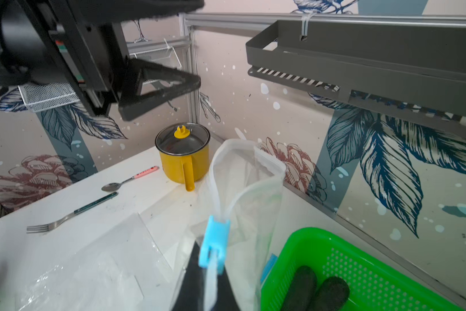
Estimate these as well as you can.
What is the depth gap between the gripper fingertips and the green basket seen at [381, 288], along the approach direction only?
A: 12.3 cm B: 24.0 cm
A
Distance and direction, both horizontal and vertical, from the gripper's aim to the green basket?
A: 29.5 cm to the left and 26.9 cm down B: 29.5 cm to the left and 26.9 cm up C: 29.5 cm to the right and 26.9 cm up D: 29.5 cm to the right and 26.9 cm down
D
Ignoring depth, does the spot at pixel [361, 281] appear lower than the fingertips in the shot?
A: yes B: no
A
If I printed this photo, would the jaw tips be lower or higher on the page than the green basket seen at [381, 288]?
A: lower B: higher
B
